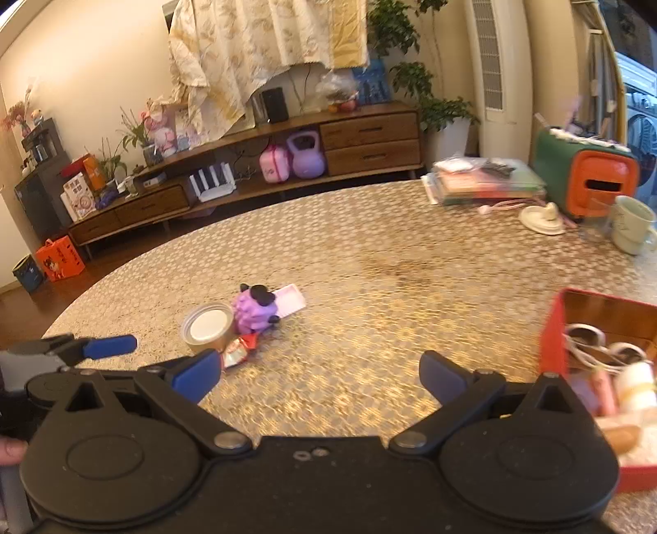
Can you tell if the spot at pixel (x=203, y=144) is closer to the camera than the spot at pixel (x=253, y=390)? -> no
Tell me which of the spot at pixel (x=85, y=260) and the spot at pixel (x=301, y=131) is more distant from the lens. Tell me briefly. -> the spot at pixel (x=85, y=260)
how far away is the spot at pixel (x=253, y=390) from the spot at pixel (x=305, y=261)
Tell me briefly. -> Close to 0.7 feet.
Distance of the spot at pixel (x=111, y=139) from the lens? Tell me briefly. -> Approximately 5.4 feet.
Estimate the distance from the camera to the spot at pixel (x=305, y=261). Tell me briefly. -> I'd estimate 1.5 feet.
How far away from the viewer does the spot at pixel (x=165, y=406) sit? Tell me briefly. -> The camera is 0.2 feet from the spot at pixel (x=165, y=406).
Now find how far the spot at pixel (x=111, y=139) is from the spot at pixel (x=301, y=131). Tell me briefly. -> The distance is about 4.7 feet.
